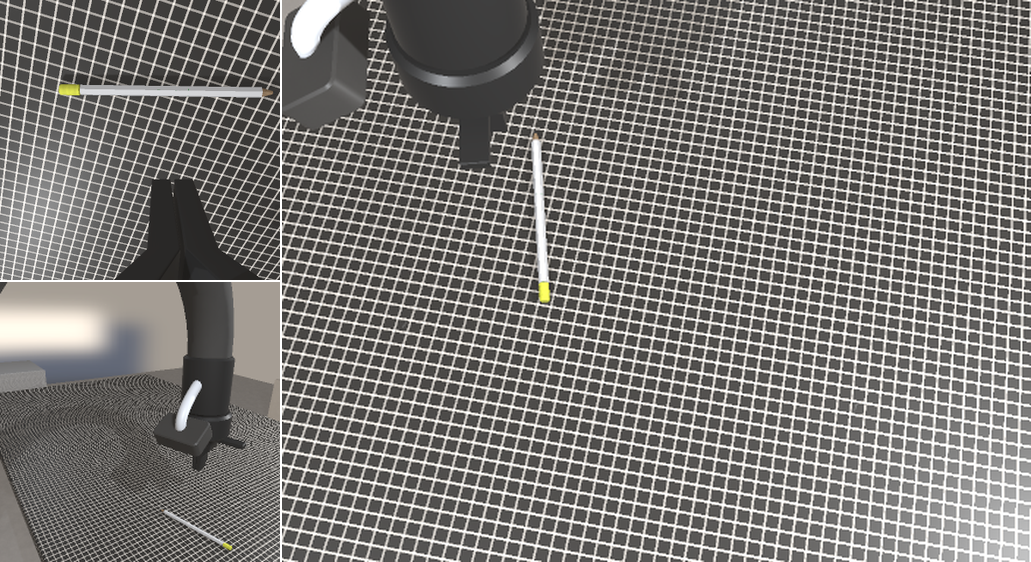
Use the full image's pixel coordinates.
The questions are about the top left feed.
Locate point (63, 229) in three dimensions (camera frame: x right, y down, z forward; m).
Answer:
(-0.070, 0.082, 0.297)

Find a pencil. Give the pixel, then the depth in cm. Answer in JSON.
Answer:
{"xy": [163, 91], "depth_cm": 22.0}

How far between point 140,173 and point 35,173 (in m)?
0.087

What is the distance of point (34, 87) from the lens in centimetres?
22.9

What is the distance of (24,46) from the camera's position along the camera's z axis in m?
0.214

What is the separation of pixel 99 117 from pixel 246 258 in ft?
0.641

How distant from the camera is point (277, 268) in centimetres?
31.3

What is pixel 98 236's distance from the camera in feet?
0.983

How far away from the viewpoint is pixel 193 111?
0.234 m

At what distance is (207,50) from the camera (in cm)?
21.2

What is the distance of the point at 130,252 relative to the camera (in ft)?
1.012

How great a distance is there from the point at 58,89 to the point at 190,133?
10.1 centimetres

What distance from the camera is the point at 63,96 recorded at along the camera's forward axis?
231 millimetres

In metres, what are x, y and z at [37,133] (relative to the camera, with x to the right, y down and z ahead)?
(-0.079, -0.005, 0.247)
